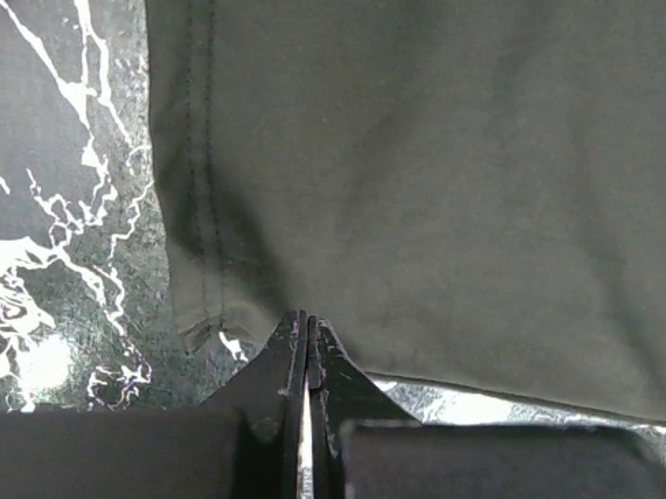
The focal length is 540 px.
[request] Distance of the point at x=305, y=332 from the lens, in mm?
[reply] approx. 128 millimetres
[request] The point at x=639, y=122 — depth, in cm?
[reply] approx. 15.4 centimetres
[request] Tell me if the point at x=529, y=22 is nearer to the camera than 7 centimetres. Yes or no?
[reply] no
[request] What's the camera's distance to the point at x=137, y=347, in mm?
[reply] approx. 217 millimetres
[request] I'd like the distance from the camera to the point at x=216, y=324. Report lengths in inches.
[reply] approx. 8.2 inches
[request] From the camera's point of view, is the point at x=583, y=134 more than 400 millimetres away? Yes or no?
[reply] no
